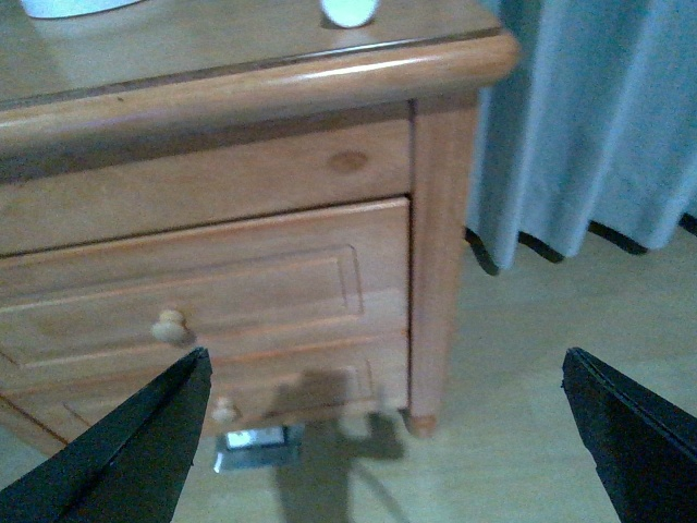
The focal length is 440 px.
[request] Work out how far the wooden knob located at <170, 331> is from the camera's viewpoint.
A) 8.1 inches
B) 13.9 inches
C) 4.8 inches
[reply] B)
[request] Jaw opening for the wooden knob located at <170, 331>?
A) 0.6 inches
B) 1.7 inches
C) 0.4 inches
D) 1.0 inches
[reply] D)
